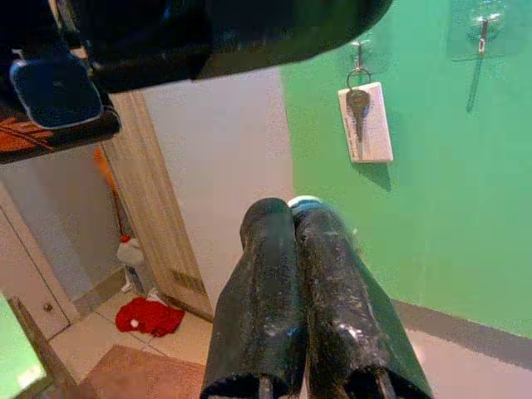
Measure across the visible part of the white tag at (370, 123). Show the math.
True span ≈ 4.5 cm
Endpoints: (344, 128), (386, 121)
Span in the image = √((386 - 344)² + (128 - 121)²) = 43 px
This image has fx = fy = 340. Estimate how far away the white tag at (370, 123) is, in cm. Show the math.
Distance = focal length · true span / span in the image = 340 · 4.5 / 43 = 35.6 cm
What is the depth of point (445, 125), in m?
0.307
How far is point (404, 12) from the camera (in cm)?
28.9
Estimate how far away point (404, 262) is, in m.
0.389
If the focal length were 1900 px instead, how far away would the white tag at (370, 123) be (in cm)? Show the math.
Distance = focal length · true span / span in the image = 1900 · 4.5 / 43 = 198.8 cm
